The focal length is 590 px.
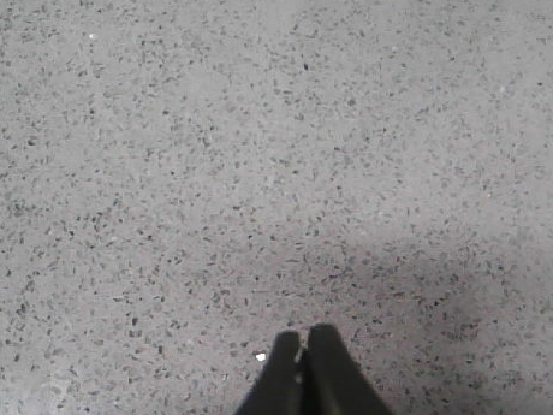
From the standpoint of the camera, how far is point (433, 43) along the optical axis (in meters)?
0.281

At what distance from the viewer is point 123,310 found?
0.758 ft

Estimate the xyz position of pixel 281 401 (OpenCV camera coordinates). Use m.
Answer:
(0.001, 0.028, 0.086)

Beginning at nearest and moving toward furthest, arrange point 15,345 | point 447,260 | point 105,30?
point 15,345 < point 447,260 < point 105,30

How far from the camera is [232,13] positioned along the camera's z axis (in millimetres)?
277

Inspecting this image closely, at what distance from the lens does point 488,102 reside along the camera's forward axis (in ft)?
0.896

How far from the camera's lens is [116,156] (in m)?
0.250

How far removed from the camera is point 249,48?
0.891 feet

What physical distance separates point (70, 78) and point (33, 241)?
72mm

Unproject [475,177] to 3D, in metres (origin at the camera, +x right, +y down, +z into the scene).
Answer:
(0.089, -0.013, 0.261)

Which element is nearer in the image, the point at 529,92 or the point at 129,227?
the point at 129,227

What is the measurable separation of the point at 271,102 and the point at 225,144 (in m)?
0.029

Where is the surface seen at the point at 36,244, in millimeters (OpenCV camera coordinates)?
(-93, 15, 236)

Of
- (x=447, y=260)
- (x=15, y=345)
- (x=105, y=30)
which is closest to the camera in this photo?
(x=15, y=345)

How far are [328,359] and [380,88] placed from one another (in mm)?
195

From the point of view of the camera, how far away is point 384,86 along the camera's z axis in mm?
271

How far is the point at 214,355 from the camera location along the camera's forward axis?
22.8 cm

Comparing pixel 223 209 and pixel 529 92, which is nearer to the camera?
pixel 223 209

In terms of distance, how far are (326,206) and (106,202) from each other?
3.56 inches

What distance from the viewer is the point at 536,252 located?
0.827 feet

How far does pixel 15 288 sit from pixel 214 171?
89 mm

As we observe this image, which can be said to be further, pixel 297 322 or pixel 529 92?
pixel 529 92

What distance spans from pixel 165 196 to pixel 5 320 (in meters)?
0.075
